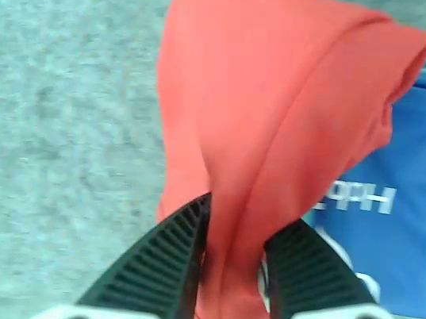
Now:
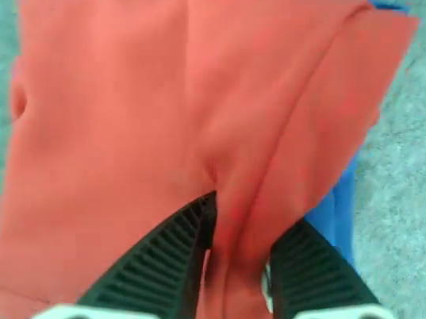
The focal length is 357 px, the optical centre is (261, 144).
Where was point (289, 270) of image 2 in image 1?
on the gripper
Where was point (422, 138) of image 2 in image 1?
out of view
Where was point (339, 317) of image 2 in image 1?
on the gripper
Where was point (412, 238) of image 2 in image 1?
out of view
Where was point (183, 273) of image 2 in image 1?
on the gripper
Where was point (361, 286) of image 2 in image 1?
on the gripper
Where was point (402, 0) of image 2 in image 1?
out of view
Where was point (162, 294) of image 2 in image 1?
on the gripper
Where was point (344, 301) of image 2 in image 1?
on the gripper
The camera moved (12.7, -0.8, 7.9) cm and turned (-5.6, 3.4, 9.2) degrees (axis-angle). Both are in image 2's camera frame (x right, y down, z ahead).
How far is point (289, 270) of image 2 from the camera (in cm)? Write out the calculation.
Match in image 1: it moves with the camera, so can't triangulate
Depth by eye ≈ 9.4 cm
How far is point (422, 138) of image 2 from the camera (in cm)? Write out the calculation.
Match in image 1: out of view, so can't triangulate
Depth by eye ≈ 22.3 cm
